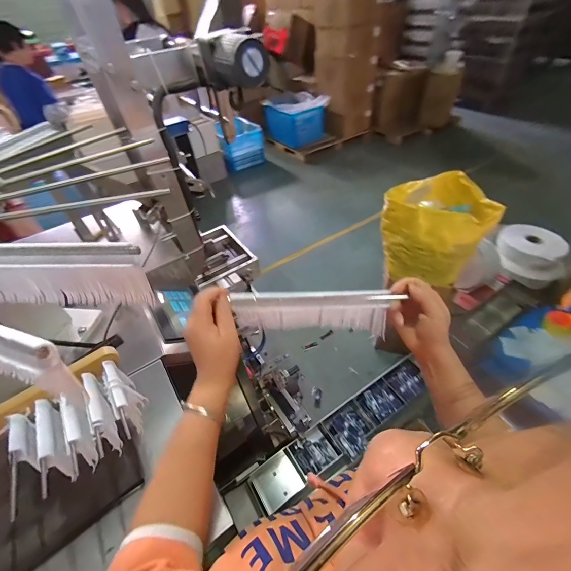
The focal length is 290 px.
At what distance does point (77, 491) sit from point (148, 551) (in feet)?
0.66

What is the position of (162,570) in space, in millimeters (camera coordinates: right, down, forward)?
(-106, 245, 248)

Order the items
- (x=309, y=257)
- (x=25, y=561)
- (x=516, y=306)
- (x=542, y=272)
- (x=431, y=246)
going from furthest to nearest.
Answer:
1. (x=309, y=257)
2. (x=542, y=272)
3. (x=516, y=306)
4. (x=431, y=246)
5. (x=25, y=561)

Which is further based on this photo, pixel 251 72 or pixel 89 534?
pixel 251 72

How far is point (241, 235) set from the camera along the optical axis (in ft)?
9.56

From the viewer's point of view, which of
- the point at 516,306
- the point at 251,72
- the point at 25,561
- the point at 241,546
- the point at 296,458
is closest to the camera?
the point at 241,546

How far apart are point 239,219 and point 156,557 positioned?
2741 millimetres

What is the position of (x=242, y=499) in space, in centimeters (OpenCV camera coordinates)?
(-14.5, 71.3, 96.2)

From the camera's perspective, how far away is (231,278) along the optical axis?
921mm

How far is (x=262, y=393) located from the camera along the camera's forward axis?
108.7cm

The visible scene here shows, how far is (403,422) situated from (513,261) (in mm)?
1384

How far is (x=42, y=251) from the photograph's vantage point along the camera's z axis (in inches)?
10.60

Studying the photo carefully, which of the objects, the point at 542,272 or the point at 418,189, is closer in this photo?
the point at 418,189

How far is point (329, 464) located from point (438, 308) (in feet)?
2.78

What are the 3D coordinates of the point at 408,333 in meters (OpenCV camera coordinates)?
(0.179, 0.070, 0.419)

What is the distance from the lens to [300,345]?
1.70 m

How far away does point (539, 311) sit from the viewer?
116.3 centimetres

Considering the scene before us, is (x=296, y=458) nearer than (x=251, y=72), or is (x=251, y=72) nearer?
(x=251, y=72)

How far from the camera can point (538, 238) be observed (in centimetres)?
167.7

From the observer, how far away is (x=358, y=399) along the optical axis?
1111 millimetres

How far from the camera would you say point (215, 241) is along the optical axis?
3.513 feet

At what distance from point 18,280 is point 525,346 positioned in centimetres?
149.1

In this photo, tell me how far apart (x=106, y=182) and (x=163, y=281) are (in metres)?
0.30
